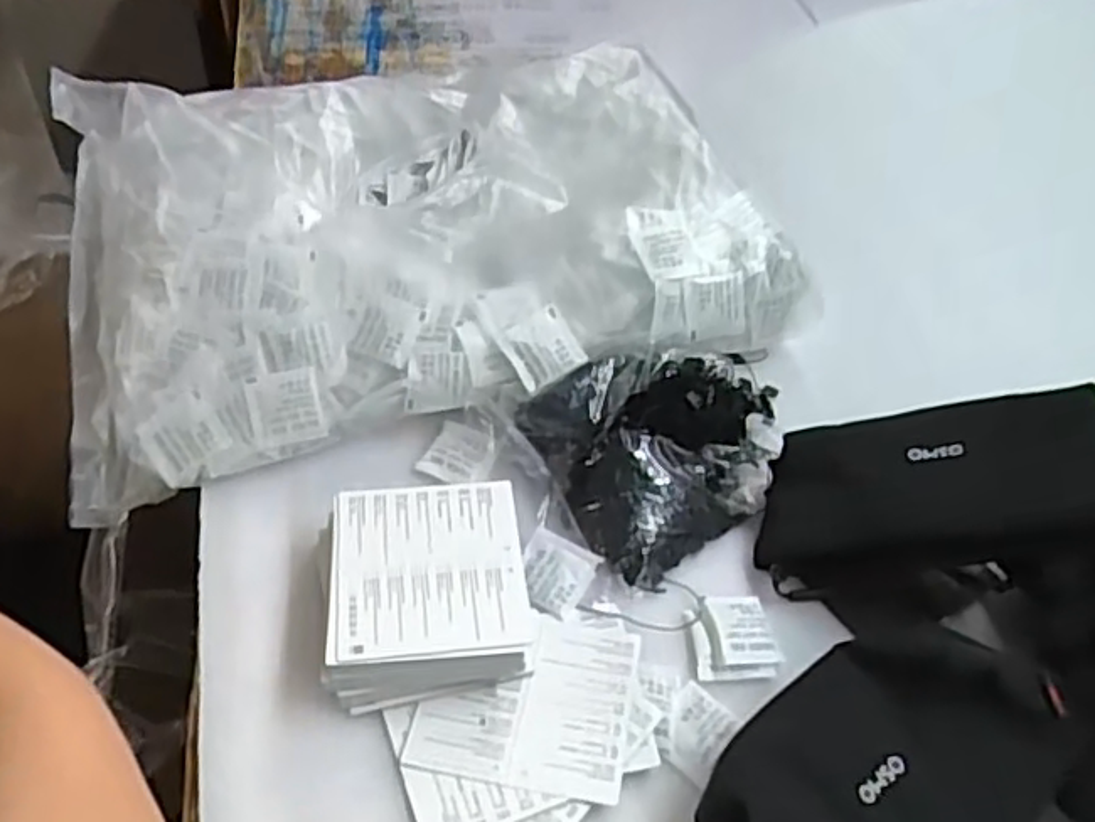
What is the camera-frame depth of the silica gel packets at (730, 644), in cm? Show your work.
Edge pixels: (690, 639), (776, 639)
True size across the line of sight ~ 4.4 cm
Size in the image = 776 - 690 = 86 px
Focal length ~ 950 px
Depth = focal length * true size / size in the image = 950 * 4.4 / 86 = 48.6 cm
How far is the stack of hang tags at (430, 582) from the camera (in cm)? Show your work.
Edge pixels: (418, 486), (417, 699)
True size across the line of sight ~ 10.6 cm
Size in the image = sqrt((418 - 417)**2 + (699 - 486)**2) = 213 px
Depth = focal length * true size / size in the image = 950 * 10.6 / 213 = 47.3 cm
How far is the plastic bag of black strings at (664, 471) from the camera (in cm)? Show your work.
Edge pixels: (568, 510), (774, 387)
True size across the line of sight ~ 13.6 cm
Size in the image = sqrt((774 - 568)**2 + (510 - 387)**2) = 240 px
Depth = focal length * true size / size in the image = 950 * 13.6 / 240 = 53.8 cm
